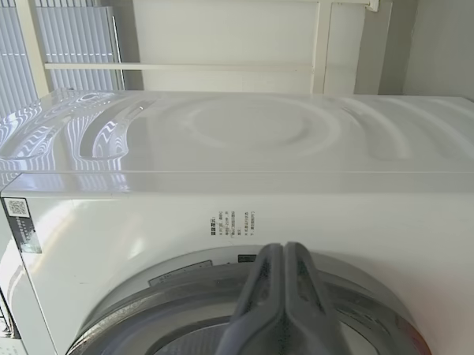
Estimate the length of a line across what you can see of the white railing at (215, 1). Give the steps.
Actual size: about 91.0 cm
Edge pixels: (15, 1), (378, 1)
Size in the image = 378 - 15 = 363 px
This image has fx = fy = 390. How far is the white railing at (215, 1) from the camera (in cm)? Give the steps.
Distance from the camera = focal length * actual size / size in the image = 390 * 91.0 / 363 = 97.8 cm
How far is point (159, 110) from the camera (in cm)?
56.6
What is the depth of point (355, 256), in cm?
41.0
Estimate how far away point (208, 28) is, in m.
1.045
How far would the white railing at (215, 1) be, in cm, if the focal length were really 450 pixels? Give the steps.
Distance from the camera = focal length * actual size / size in the image = 450 * 91.0 / 363 = 112.8 cm
